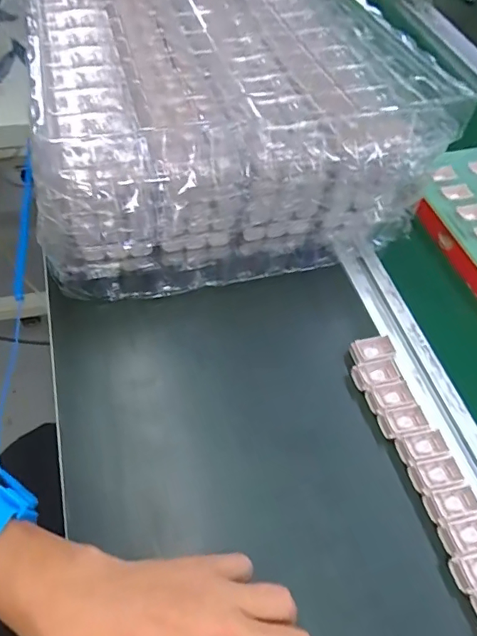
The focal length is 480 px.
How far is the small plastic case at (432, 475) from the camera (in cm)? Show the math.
Opposite edges: (411, 481), (458, 467)
True span ≈ 3.8 cm
Apparent span = √((458 − 411)² + (481 − 467)²) = 49 px
Depth = focal length × true span / apparent span = 480 × 3.8 / 49 = 37.2 cm
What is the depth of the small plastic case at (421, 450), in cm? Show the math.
Opposite edges: (398, 453), (443, 439)
True span ≈ 3.8 cm
Apparent span = √((443 − 398)² + (453 − 439)²) = 47 px
Depth = focal length × true span / apparent span = 480 × 3.8 / 47 = 38.8 cm
